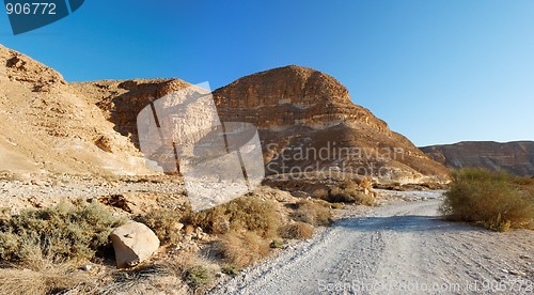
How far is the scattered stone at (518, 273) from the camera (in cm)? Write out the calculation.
Edge pixels: (508, 271), (526, 274)
True span ≈ 26.3 cm
Span in pixels = √((526 − 508)² + (274 − 271)²) = 18 px
Focal length ≈ 280 px
Distance from the camera = focal length × true span / span in pixels = 280 × 26.3 / 18 = 409.1 cm
